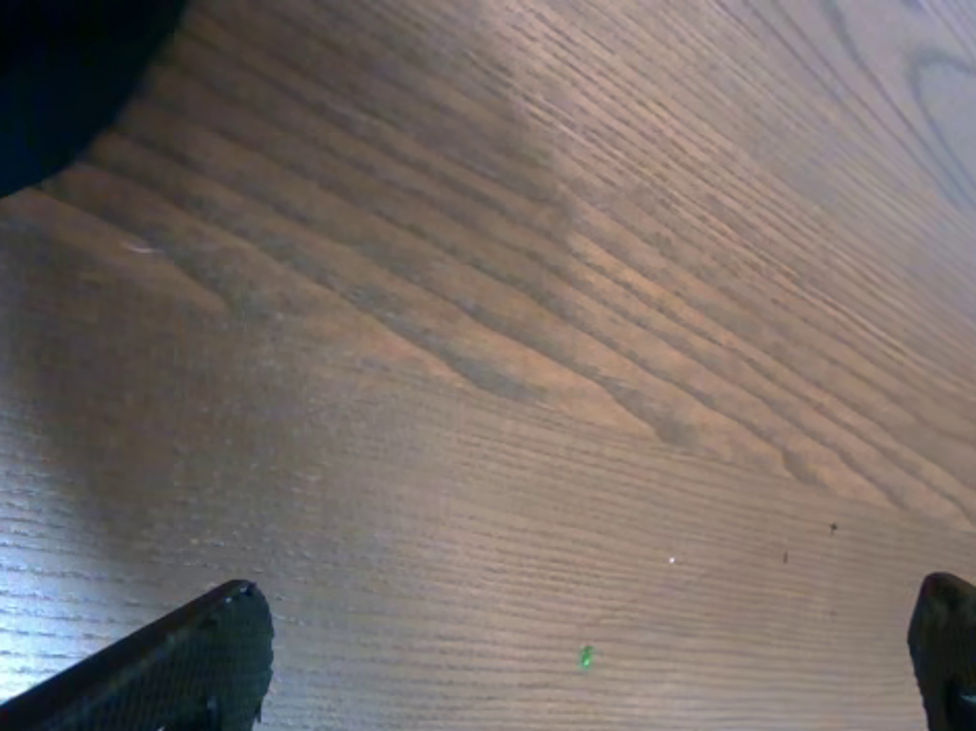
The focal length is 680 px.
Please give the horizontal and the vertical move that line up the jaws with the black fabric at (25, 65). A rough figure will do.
12 centimeters to the left and 7 centimeters up
